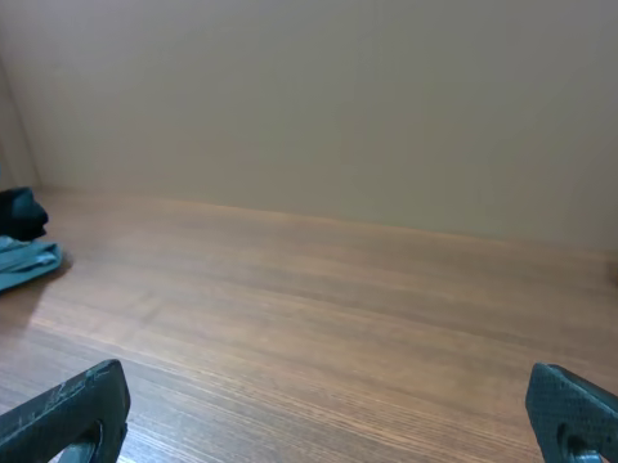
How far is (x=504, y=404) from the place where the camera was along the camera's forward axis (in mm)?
320

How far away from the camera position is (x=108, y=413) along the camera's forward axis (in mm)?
89

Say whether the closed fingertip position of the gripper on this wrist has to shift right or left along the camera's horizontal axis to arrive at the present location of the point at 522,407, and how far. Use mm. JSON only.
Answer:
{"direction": "right", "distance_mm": 161}

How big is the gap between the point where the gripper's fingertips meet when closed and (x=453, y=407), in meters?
0.272

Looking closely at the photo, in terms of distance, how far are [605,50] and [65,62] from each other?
884mm

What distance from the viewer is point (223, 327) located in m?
0.442

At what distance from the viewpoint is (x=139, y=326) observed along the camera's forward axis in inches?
17.95

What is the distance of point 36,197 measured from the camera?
90.8 cm

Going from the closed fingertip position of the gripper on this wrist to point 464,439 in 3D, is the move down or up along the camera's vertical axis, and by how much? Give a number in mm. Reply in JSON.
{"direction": "down", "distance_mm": 116}

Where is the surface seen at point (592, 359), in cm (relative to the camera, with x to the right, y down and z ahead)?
(25.4, 11.4, 35.4)

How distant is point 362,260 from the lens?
0.553 m

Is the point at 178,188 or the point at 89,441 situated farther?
the point at 178,188

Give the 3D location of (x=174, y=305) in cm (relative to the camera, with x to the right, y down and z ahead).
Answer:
(-15.2, 8.4, 48.8)

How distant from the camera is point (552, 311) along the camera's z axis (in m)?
0.419

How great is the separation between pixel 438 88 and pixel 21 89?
0.854 metres

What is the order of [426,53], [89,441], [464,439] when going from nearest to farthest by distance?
[89,441]
[464,439]
[426,53]

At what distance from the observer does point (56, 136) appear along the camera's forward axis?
35.92 inches

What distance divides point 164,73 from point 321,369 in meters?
0.583

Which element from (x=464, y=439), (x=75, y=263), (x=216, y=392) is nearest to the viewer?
(x=464, y=439)

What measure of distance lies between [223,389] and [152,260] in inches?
11.44

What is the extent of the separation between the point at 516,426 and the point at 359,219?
1.339 ft

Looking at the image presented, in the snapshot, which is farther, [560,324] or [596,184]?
[596,184]

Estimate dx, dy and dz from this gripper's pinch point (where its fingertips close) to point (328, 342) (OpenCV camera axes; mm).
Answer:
(14, 74, 312)

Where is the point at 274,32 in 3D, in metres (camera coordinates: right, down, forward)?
(-0.048, -0.288, 0.605)

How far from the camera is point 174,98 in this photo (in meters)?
0.734

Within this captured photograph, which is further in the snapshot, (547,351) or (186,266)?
(186,266)

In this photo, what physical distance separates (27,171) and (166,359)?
79.7cm
